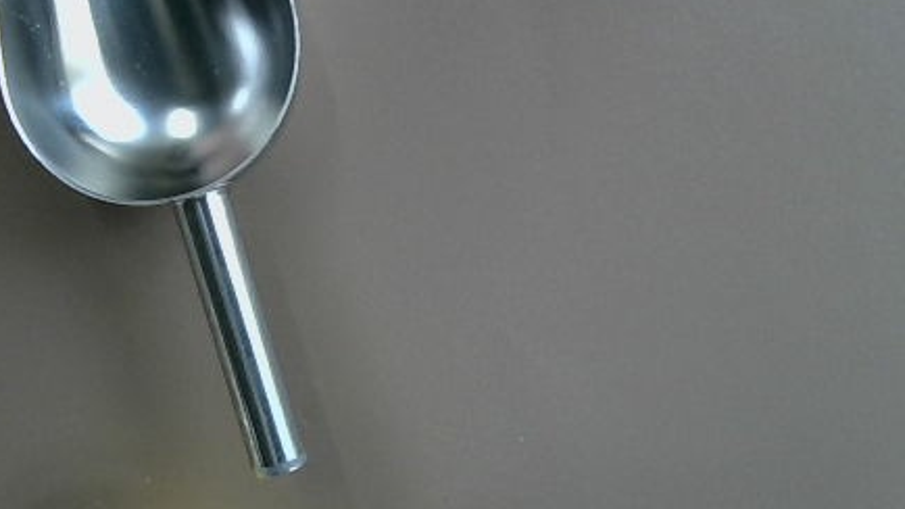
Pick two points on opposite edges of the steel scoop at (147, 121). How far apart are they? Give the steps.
Real size ~ 8.7 cm
Edge pixels: (21, 141), (291, 100)
Size in pixels = sqrt((291 - 21)**2 + (141 - 100)**2) = 273 px
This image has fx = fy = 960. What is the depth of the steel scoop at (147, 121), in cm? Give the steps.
Distance = focal length * real size / size in pixels = 960 * 8.7 / 273 = 30.6 cm
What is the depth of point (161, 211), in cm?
35.5
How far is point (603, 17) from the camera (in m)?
0.33
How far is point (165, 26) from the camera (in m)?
0.32
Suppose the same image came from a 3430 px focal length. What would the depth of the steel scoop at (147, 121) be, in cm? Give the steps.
Distance = focal length * real size / size in pixels = 3430 * 8.7 / 273 = 109.3 cm
